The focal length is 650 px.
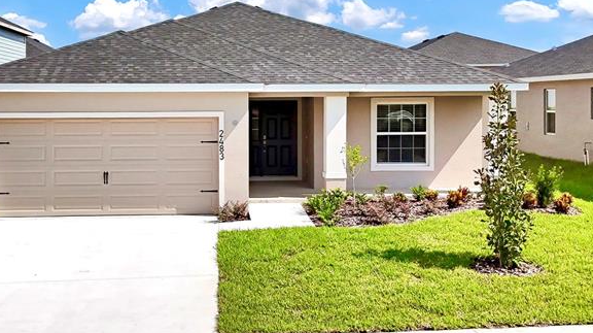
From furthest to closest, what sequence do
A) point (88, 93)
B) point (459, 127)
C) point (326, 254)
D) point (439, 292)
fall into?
point (459, 127) → point (88, 93) → point (326, 254) → point (439, 292)

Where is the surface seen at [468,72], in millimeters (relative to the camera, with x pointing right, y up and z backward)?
(4138, 2272, -16109)

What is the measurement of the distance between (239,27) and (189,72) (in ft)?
19.7

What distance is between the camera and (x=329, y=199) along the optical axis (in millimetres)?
12890

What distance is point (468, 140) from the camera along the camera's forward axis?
16294mm

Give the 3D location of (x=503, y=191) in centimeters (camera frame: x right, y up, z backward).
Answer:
(277, -33, -903)

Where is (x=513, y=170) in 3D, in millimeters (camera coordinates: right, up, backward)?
(2894, -51, -9043)

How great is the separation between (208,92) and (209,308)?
6.13 meters

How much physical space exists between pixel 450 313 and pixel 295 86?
788cm

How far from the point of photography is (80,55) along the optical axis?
1375cm

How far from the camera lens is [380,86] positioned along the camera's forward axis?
49.5 ft

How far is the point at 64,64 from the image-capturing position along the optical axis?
1322cm

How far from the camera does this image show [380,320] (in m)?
7.18

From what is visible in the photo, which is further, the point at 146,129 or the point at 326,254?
the point at 146,129

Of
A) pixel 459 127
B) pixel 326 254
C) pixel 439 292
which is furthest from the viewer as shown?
pixel 459 127

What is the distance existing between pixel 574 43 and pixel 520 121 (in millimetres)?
3511

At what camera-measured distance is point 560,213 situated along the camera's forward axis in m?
13.1

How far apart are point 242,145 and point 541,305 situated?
7004 millimetres

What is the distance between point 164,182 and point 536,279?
749 cm

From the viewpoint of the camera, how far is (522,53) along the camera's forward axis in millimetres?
33043

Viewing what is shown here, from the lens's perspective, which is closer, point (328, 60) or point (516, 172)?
point (516, 172)

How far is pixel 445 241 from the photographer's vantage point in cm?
1053
